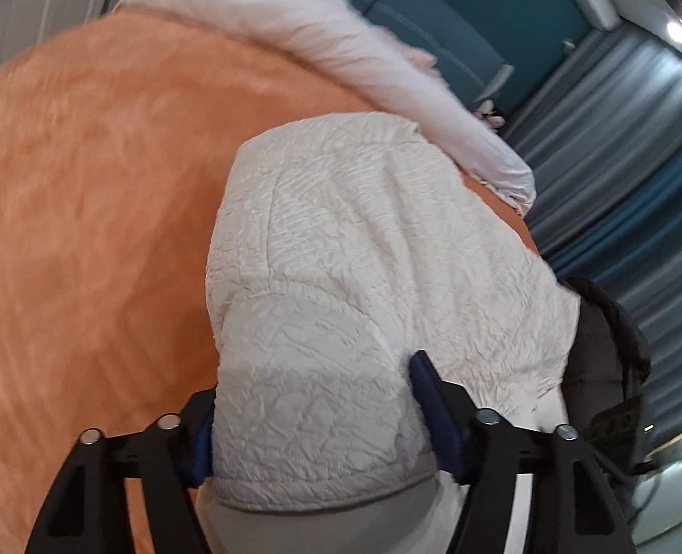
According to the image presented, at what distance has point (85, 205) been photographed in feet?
0.585

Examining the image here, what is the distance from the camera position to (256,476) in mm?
69

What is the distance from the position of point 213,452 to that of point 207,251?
7.54 inches

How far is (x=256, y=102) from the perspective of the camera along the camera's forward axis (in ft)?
1.360

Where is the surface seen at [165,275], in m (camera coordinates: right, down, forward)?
(-0.136, -0.002, 0.201)

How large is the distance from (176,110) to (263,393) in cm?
38.8

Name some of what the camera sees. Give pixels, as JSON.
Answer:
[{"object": "orange bedspread", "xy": [67, 181]}, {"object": "folded white jacket", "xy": [367, 252]}]

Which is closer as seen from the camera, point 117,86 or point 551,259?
point 117,86

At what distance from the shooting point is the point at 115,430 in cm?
12.3

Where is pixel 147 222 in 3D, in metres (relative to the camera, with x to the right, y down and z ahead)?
(-0.166, -0.049, 0.211)

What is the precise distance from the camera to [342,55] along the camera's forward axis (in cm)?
63.0

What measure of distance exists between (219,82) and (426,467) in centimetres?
55.9

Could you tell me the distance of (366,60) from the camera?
64.0 centimetres

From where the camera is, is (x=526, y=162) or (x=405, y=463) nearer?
(x=405, y=463)

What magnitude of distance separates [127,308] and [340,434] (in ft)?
0.587

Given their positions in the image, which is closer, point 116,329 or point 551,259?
point 116,329

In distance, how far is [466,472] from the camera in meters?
0.062

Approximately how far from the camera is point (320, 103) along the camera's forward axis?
0.537 meters
